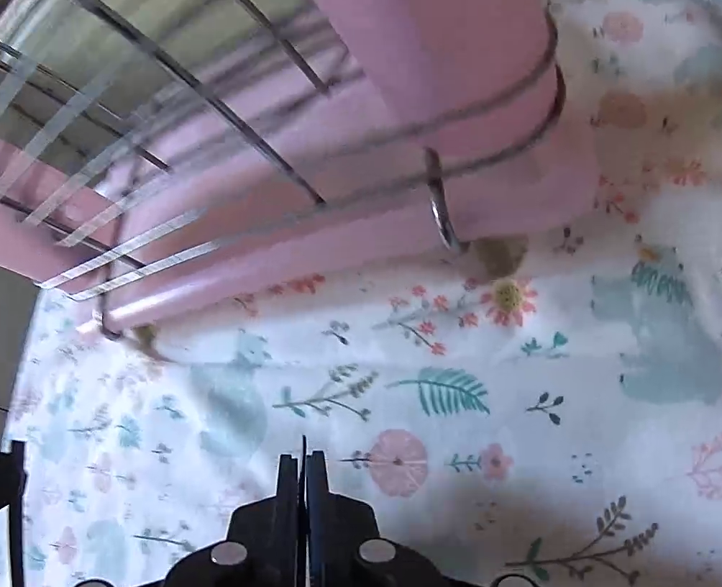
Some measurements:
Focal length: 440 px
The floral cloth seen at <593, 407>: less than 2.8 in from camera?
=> No.
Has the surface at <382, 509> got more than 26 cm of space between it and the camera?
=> No.
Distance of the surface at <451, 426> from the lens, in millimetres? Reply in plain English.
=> The camera sees the surface at <451, 426> at a depth of 130 mm.
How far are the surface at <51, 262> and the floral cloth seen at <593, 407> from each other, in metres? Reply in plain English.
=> The surface at <51, 262> and the floral cloth seen at <593, 407> are 0.234 m apart.
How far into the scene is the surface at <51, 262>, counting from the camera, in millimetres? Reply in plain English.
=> The surface at <51, 262> has a depth from the camera of 180 mm.
